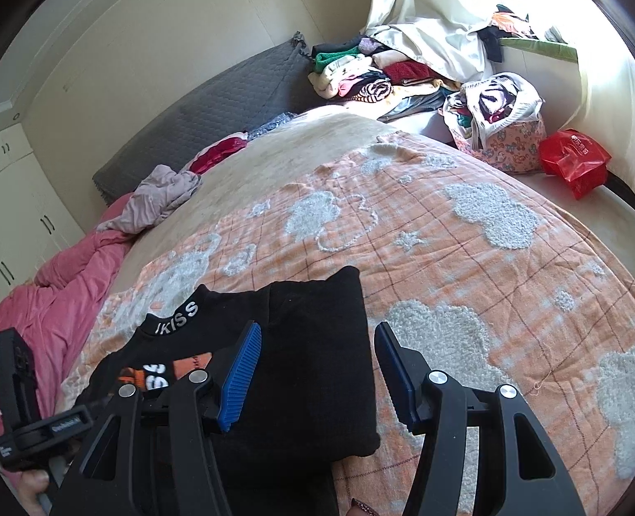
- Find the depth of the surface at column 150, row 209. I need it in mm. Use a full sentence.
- Measured from the camera, the surface at column 150, row 209 is 959 millimetres away.
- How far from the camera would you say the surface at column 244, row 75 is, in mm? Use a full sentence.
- Looking through the camera, the surface at column 244, row 75 is about 1489 millimetres away.
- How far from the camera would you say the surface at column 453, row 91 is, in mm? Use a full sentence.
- The image puts the surface at column 453, row 91 at a depth of 1125 millimetres.
